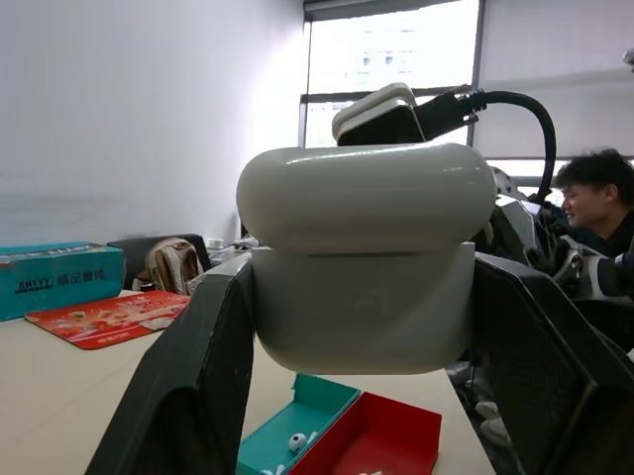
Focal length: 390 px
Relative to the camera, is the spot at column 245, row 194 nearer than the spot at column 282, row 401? yes
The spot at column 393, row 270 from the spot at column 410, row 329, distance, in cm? 1.3
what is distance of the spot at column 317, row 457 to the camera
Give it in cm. 30.7
